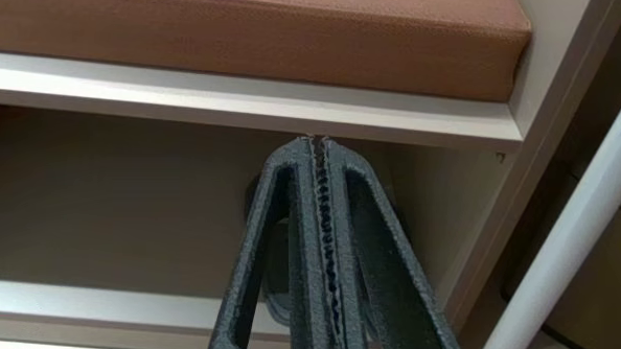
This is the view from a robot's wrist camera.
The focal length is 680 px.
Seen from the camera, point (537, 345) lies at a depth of 100.1 cm.
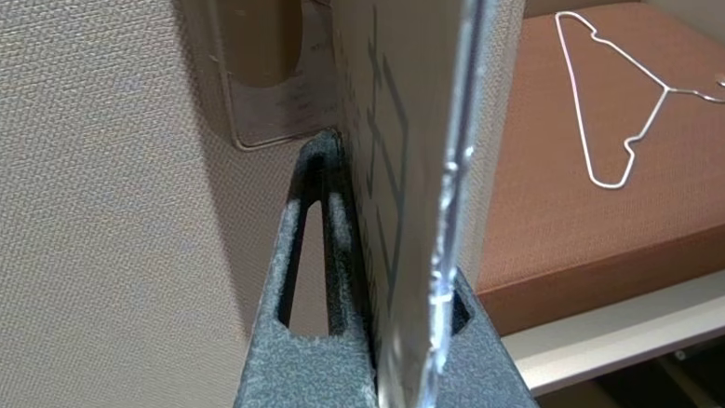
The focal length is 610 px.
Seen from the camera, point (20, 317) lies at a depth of 18.9 cm.
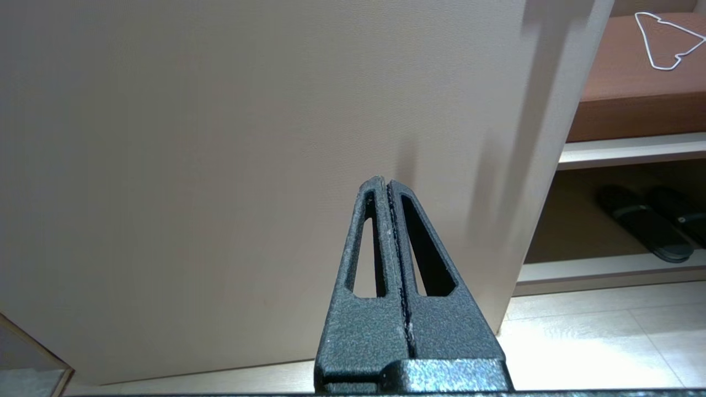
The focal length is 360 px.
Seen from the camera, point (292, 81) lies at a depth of 41.7 cm.
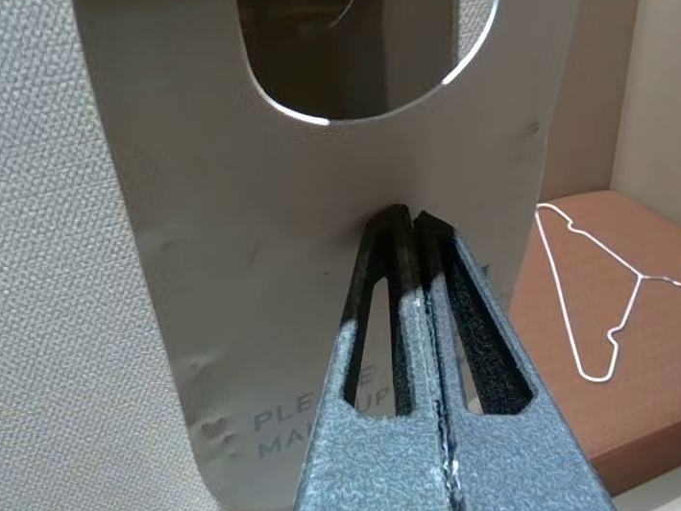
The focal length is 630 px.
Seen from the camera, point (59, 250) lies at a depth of 15.5 cm.
